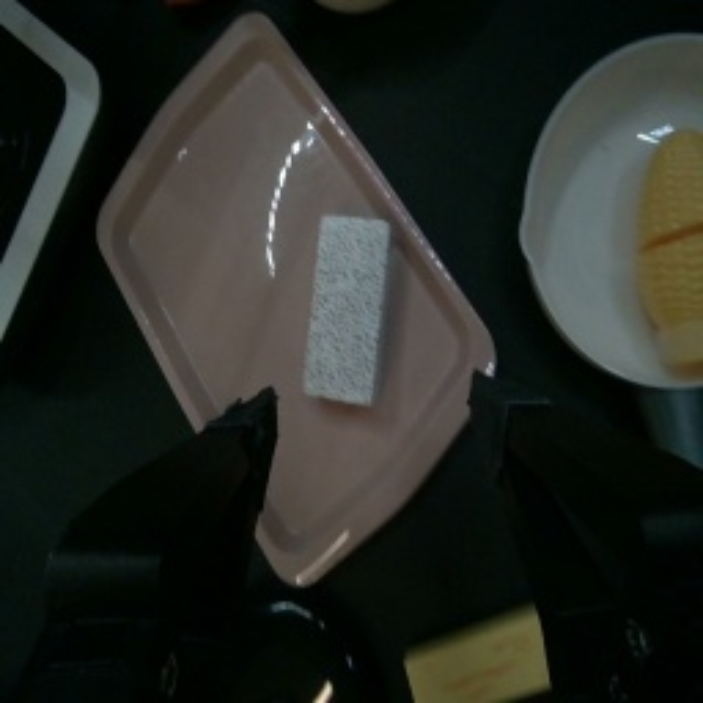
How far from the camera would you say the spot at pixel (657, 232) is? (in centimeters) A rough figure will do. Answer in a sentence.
The spot at pixel (657, 232) lies at roughly 19 cm from the camera.
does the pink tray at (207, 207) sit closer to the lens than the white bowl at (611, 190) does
No
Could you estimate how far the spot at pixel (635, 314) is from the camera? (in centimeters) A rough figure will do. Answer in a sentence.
Measured from the camera, the spot at pixel (635, 314) is 20 cm away.
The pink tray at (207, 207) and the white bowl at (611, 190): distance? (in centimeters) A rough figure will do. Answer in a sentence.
The pink tray at (207, 207) and the white bowl at (611, 190) sit about 22 cm from each other.
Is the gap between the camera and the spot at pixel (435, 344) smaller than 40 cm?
Yes
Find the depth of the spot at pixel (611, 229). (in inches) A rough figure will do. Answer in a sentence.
The camera sees the spot at pixel (611, 229) at a depth of 8 in.
